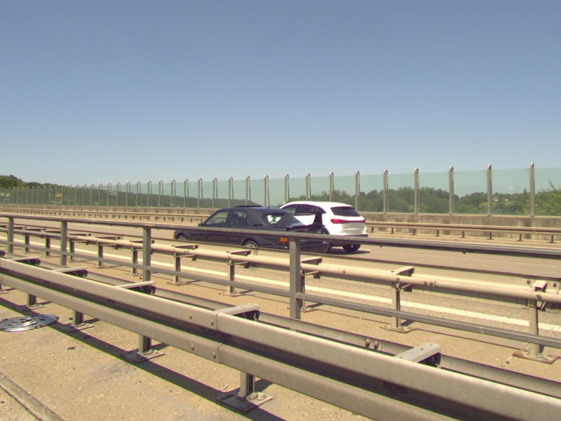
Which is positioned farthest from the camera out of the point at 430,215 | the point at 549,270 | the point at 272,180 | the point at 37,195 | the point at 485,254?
the point at 37,195

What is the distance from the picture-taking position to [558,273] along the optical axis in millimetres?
9896

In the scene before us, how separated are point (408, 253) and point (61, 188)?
5872cm

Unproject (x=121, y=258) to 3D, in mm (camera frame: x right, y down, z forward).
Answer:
(-4111, 1185, 12185)

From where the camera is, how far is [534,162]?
2137 centimetres

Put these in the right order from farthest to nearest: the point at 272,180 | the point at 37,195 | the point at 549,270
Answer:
the point at 37,195
the point at 272,180
the point at 549,270

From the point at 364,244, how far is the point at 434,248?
4.40 ft

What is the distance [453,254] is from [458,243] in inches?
7.7

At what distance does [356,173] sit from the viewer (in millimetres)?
28170

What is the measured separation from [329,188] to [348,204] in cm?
1610

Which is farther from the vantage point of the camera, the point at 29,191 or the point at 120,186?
the point at 29,191

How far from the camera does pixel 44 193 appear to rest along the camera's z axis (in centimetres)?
6260

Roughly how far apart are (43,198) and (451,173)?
5597 cm

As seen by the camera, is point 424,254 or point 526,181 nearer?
point 424,254

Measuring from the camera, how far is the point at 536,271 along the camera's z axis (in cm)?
1021

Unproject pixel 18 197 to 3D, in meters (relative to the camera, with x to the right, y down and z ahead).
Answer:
(-38.51, -1.88, 69.66)

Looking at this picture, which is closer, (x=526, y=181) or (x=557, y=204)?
(x=526, y=181)

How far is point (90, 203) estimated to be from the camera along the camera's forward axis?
5301cm

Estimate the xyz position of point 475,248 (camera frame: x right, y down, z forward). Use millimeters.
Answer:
(3019, 571, 7047)

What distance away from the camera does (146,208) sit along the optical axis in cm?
4465

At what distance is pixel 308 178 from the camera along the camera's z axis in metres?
31.0

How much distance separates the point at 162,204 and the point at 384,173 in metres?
24.0

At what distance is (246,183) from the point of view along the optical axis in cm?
3485
